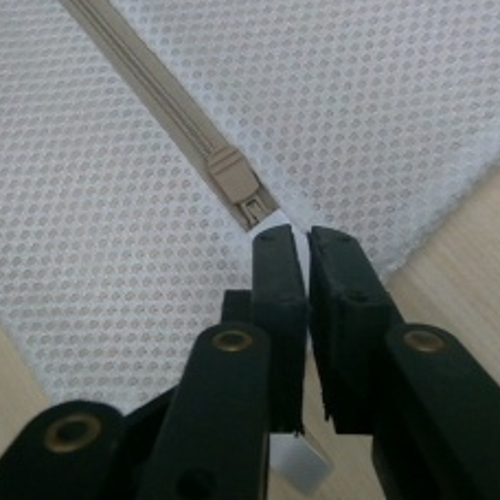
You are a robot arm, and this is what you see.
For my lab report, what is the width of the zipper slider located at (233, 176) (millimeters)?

10

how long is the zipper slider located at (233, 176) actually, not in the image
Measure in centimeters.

2.6

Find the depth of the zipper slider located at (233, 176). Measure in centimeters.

14.3

